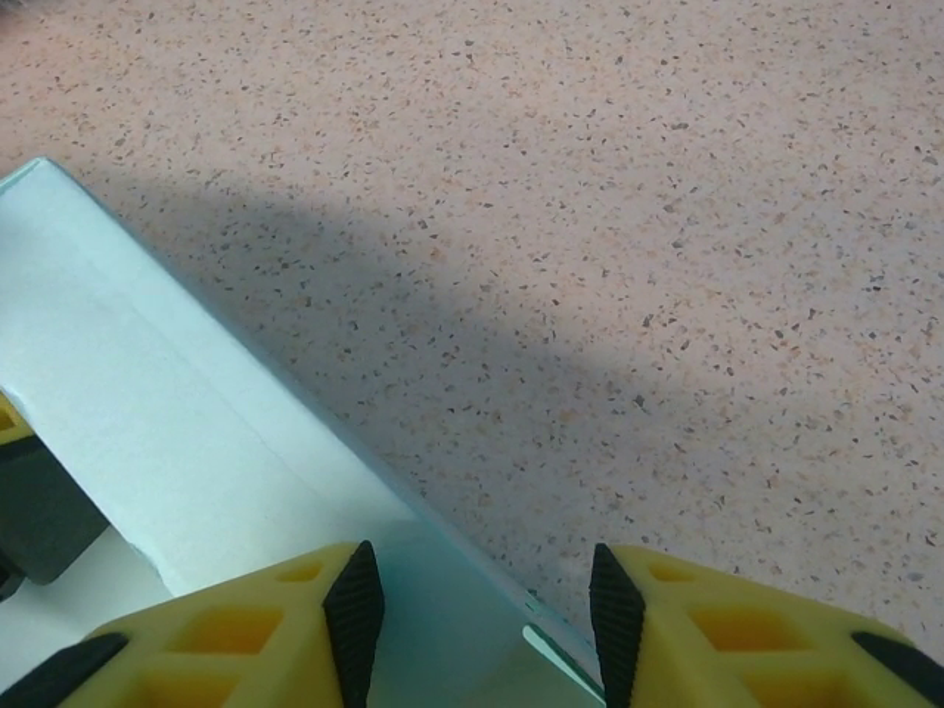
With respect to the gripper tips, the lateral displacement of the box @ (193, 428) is 2.2 inches to the left.
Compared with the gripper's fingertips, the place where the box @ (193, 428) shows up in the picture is higher.
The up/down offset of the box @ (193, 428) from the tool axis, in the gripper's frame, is 0.5 inches up.
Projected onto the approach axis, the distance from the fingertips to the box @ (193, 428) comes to 0.9 inches.
